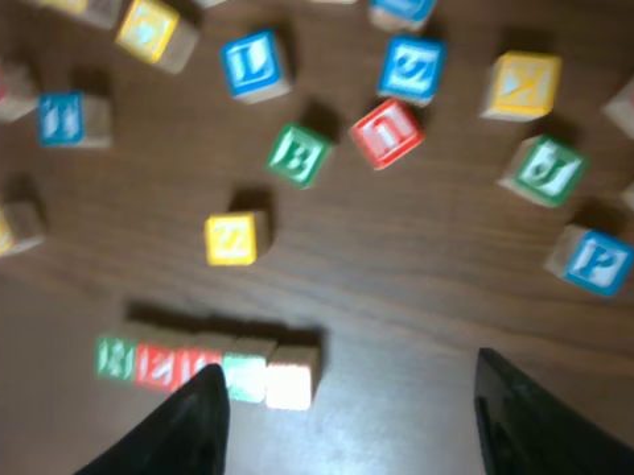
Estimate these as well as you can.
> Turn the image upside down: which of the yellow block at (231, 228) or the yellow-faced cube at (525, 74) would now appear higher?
the yellow block
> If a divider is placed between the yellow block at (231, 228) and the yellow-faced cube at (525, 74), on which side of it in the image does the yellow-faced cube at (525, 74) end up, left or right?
right
